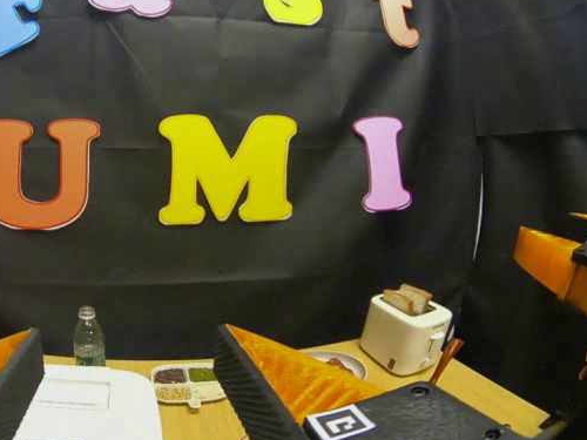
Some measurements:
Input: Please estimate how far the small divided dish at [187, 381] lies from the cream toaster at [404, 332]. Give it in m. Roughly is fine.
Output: 0.44 meters.
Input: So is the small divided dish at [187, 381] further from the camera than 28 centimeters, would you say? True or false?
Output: True.
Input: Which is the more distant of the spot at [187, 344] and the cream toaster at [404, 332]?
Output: The spot at [187, 344].
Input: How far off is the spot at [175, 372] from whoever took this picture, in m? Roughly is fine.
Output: 0.70 meters.
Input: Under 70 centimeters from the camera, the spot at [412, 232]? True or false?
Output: False.
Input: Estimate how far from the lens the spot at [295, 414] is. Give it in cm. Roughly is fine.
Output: 9 centimeters.
